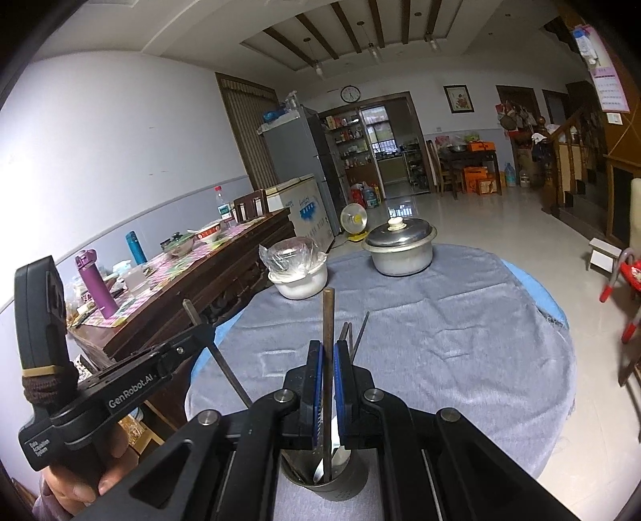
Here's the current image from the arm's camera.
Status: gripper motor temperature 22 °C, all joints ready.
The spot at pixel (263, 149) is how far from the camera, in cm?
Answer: 283.2 centimeters
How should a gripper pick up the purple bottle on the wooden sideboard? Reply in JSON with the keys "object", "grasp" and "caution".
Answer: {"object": "purple bottle", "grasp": "close the jaws around the middle of its body and lift straight up", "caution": "avoid knocking the items beside it"}
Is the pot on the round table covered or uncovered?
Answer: The pot is covered with a lid.
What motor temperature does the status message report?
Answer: The gripper motor temperature is 22 °C.
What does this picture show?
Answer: A black gripper is held up in front of a cloth-covered round table with a pot, a bowl and a holder of utensils, in a home with a wooden sideboard, a fridge and a staircase.
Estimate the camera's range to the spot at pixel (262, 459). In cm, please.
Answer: 5.2 centimeters
